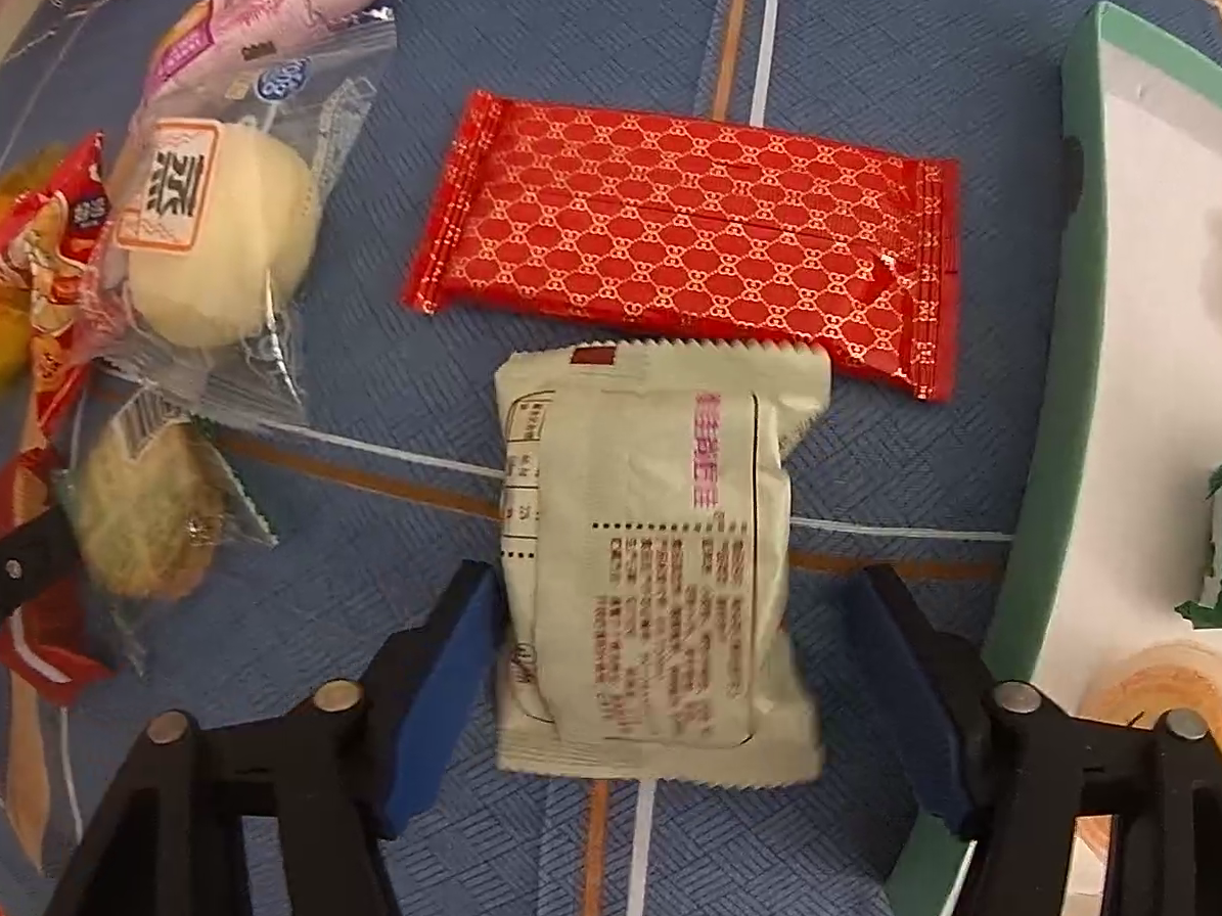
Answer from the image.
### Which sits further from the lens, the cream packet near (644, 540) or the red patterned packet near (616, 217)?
red patterned packet

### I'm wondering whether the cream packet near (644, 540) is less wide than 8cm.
yes

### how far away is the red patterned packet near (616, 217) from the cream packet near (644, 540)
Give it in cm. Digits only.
6.7

